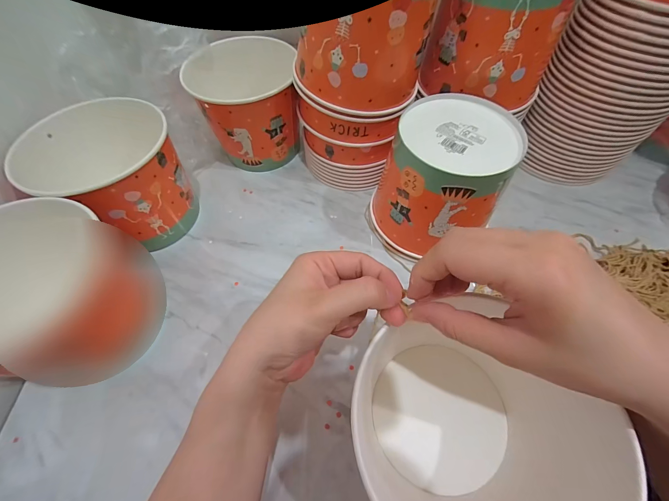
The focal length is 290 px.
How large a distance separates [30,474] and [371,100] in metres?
0.518

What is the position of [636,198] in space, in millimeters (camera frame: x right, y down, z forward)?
(456, -78, 437)

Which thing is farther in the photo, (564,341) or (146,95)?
(146,95)

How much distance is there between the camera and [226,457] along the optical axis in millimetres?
194

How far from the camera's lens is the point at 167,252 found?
1.304 ft

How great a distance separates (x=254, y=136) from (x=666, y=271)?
559 mm

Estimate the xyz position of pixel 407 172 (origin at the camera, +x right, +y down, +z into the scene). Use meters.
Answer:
(0.077, -0.082, 0.305)

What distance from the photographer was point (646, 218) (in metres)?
0.421

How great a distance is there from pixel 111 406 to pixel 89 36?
0.479 m

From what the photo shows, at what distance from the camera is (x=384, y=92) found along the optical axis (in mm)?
331

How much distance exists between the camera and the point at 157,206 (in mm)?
352

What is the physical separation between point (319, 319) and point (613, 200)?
514mm

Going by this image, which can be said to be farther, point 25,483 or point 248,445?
point 25,483

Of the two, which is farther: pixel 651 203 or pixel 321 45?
pixel 651 203

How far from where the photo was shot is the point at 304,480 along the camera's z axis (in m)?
0.279

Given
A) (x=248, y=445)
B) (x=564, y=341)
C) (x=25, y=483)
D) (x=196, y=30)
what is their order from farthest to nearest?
1. (x=196, y=30)
2. (x=25, y=483)
3. (x=248, y=445)
4. (x=564, y=341)

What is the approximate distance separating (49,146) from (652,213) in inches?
31.63

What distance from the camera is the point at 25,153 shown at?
0.316 m

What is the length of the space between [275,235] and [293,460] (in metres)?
0.269

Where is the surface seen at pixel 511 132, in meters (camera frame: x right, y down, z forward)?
(0.190, -0.128, 0.311)

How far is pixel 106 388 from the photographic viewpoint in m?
0.319

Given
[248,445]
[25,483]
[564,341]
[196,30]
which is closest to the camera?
[564,341]

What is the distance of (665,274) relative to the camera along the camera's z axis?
35.4 centimetres
